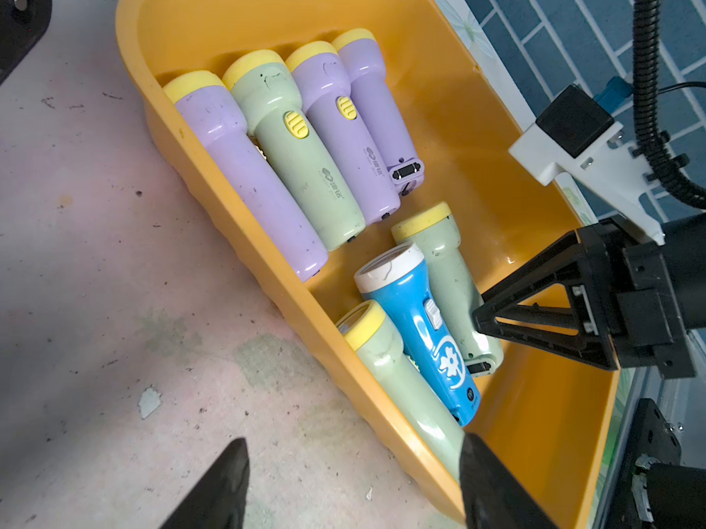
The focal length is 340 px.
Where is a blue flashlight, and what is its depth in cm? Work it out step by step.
Position in the image: (394, 277)
Edges: (379, 256), (476, 387)
Apparent size = sqrt((476 - 379)^2 + (387 - 256)^2) = 163 px
Real size ≈ 10.8 cm
Depth = focal length * real size / apparent size = 340 * 10.8 / 163 = 22.5 cm
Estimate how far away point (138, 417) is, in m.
0.165
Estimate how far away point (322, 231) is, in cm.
21.0
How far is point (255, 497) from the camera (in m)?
0.179
